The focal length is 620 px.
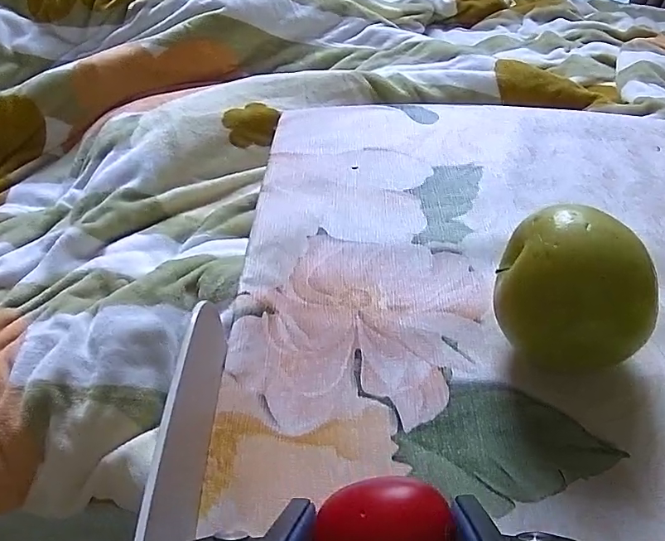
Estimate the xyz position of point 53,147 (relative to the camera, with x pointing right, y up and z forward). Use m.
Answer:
(-0.375, 0.177, 0.766)

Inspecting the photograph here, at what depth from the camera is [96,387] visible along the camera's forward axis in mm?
447

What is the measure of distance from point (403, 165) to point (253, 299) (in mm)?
114

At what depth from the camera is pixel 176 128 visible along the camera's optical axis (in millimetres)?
666

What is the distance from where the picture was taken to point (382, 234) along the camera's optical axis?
9.92 inches

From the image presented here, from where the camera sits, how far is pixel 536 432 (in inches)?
6.84

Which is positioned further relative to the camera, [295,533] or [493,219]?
[493,219]

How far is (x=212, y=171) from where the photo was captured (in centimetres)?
64.9

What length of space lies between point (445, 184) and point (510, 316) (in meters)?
0.12

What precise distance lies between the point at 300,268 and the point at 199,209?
16.52 inches

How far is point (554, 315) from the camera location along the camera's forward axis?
169mm

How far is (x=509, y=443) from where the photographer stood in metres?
0.17

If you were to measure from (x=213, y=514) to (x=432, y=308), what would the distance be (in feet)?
0.35

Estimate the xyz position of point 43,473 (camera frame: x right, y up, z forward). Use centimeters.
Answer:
(-23.5, -15.2, 43.6)

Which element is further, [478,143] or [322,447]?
[478,143]

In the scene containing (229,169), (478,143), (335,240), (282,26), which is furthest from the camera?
(282,26)

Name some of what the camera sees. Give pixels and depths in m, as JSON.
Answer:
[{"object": "floral tablecloth", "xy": [550, 161], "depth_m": 0.293}, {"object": "white strip", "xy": [185, 434], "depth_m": 0.152}, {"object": "small red tomato", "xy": [384, 535], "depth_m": 0.123}]

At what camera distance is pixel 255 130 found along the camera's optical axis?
0.67 metres
